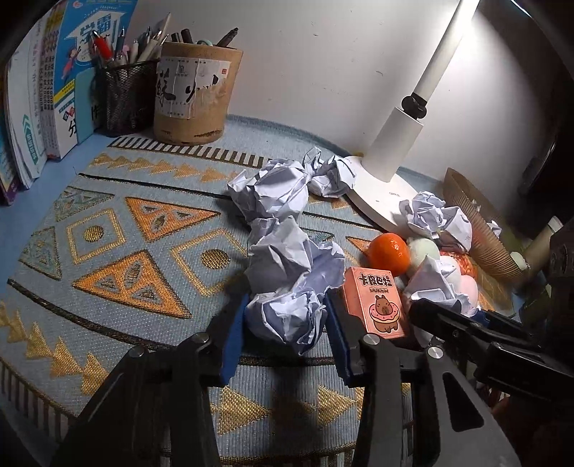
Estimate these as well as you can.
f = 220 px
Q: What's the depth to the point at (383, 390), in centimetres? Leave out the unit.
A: 4.9
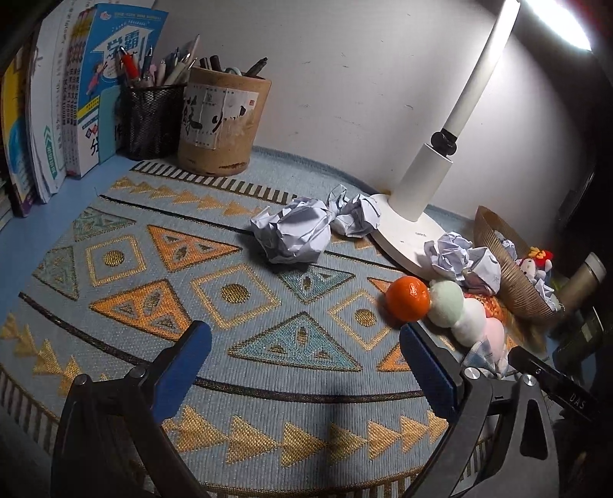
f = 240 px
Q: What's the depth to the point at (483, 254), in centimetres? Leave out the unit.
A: 22.6
